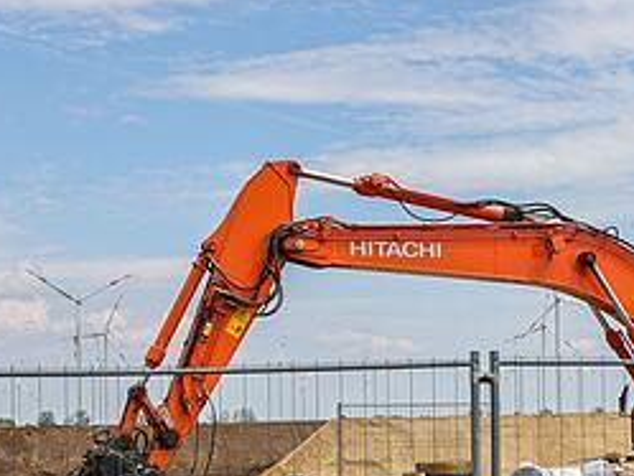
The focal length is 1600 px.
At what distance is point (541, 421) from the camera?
813 inches

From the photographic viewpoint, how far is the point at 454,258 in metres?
14.6

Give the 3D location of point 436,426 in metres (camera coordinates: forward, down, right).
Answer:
(22.98, 2.71, 1.70)

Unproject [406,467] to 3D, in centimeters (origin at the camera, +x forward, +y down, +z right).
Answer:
(2206, 316, 121)

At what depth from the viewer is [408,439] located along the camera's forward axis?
23110 millimetres

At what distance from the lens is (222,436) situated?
976 inches

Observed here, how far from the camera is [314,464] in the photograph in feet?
68.9

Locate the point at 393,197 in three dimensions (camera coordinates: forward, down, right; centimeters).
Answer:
(1449, -36, 69)

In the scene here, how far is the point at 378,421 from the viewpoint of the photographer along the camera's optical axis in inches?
898

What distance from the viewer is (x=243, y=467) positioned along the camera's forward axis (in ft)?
79.5

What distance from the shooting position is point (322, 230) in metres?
14.2

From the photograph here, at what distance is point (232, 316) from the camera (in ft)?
46.7

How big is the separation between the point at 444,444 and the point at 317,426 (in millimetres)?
2673

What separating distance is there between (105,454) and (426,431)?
1051 centimetres
